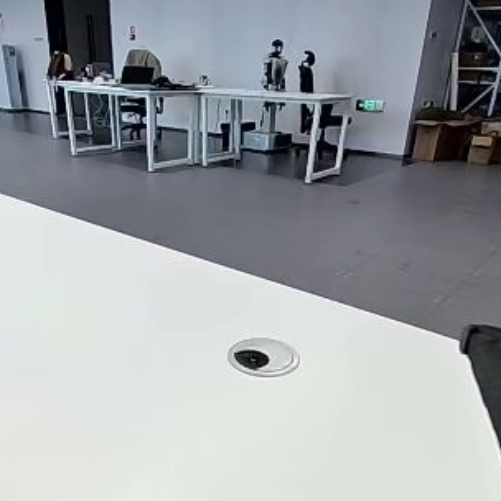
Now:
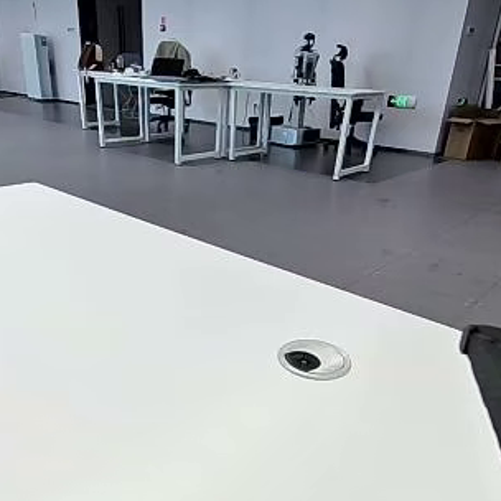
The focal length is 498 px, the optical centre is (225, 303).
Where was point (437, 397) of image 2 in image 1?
[381, 390]
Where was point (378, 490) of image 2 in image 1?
[317, 481]
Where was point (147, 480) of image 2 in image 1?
[90, 482]
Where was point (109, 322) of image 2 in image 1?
[63, 328]
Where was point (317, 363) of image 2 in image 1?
[266, 360]
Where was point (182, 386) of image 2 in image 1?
[131, 389]
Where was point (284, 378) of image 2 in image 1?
[233, 376]
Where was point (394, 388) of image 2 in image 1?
[340, 382]
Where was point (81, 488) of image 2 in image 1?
[22, 493]
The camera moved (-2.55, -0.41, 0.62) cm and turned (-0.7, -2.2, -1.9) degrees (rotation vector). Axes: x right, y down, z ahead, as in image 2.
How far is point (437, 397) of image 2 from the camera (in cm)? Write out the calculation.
In image 1: (381, 390)
Lens distortion: small
With the camera's turn undone = (381, 390) rotated by (0.7, 2.2, 1.9) degrees = (399, 390)
Parallax in x = 399 − 437 = -38 px
Pixels from centre = 399 − 225 = 174 px
Depth = (focal length × move right − pixels from centre × move ahead) / parallax = (498 × (-2.55) − 174 × 0.62) / (-38) = (-1269.9 − 107.88) / (-38) = -1377.78 / (-38) = 36.3 cm
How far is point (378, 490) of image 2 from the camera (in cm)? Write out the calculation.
In image 1: (317, 481)
Lens distortion: small
With the camera's turn undone = (317, 481) rotated by (0.7, 2.2, 1.9) degrees = (331, 479)
Parallax in x = 331 − 378 = -47 px
Pixels from centre = 331 − 225 = 106 px
Depth = (focal length × move right − pixels from centre × move ahead) / parallax = (498 × (-2.55) − 106 × 0.62) / (-47) = (-1269.9 − 65.72) / (-47) = -1335.62 / (-47) = 28.4 cm
